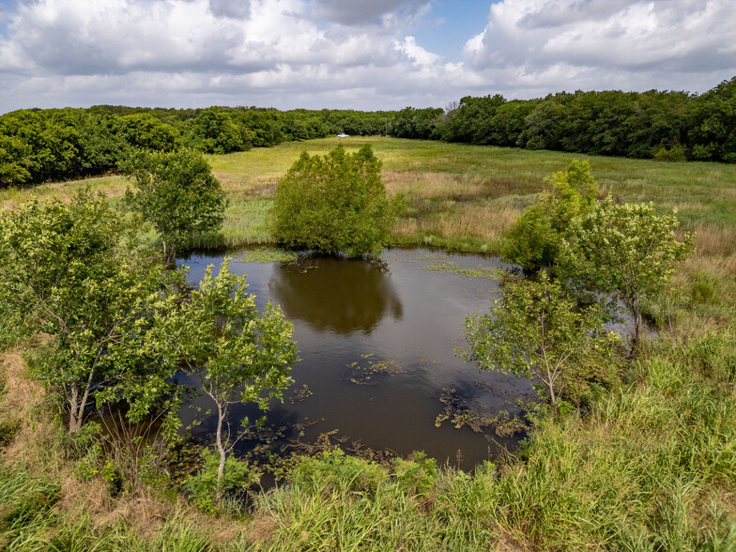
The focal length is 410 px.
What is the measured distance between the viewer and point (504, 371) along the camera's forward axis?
1443cm

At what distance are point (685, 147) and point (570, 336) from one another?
81.0 m

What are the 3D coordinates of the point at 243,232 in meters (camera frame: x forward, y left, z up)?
(33.88, 10.39, 3.65)

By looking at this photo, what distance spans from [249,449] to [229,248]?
22275mm

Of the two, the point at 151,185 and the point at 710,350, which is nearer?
the point at 710,350

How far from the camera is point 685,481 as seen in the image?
881cm

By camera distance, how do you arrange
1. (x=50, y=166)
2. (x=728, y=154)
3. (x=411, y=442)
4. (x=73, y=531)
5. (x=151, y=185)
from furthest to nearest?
(x=728, y=154)
(x=50, y=166)
(x=151, y=185)
(x=411, y=442)
(x=73, y=531)

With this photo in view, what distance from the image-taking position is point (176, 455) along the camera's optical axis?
40.2 ft

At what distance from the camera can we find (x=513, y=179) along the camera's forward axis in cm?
5444

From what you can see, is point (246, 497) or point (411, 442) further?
point (411, 442)

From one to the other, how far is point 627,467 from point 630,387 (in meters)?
4.37

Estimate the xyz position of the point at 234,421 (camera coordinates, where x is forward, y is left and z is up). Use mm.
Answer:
(14047, 4635, -5058)

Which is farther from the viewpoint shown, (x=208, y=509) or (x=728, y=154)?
(x=728, y=154)

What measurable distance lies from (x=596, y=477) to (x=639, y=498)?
888mm

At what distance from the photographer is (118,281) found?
10602mm

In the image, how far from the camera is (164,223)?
80.3 feet

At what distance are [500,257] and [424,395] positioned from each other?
17.8 metres

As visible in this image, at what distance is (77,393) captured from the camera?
12.6 meters

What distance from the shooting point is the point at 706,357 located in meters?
14.0

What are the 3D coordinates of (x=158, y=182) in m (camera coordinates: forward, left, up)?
(24.28, 12.57, 5.59)

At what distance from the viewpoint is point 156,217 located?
2414 centimetres

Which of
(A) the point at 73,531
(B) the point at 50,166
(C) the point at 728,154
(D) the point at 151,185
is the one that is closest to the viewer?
(A) the point at 73,531

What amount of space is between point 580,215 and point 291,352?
1974 centimetres
